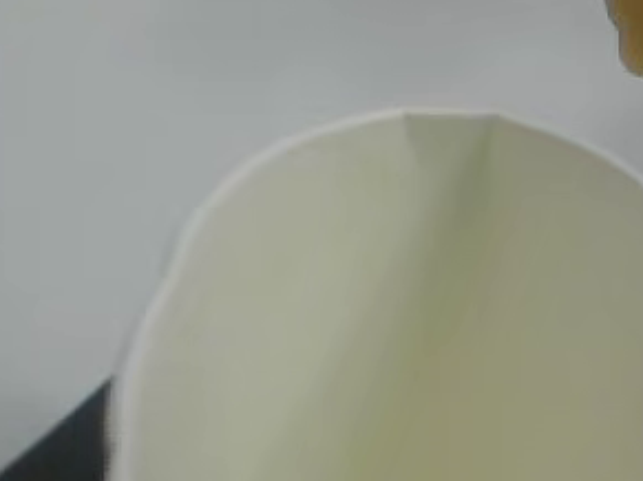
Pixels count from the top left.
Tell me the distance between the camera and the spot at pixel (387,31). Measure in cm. The camera is 23.1 centimeters from the spot at pixel (387,31).
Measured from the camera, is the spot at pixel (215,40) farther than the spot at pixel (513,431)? yep
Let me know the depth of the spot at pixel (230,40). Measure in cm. The camera is 23.3 centimeters from the spot at pixel (230,40).
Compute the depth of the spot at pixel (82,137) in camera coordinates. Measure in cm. About 22.2 centimeters.
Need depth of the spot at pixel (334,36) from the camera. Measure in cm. 23.2 centimeters, roughly.
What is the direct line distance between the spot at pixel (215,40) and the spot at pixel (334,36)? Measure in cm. Around 2.4 centimeters, point to point.
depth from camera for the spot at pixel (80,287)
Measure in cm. The depth is 20.6 centimeters.
